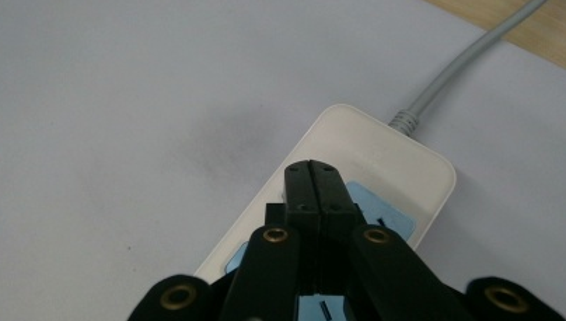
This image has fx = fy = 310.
Operator: Point to the strip. Not visible? Then just say 'N/A'.
Robot: (373, 168)
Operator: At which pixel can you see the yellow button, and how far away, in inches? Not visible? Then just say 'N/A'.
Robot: N/A
Operator: What is the distance between the camera and the point at (206, 110)?
Robot: Around 7.9 in.
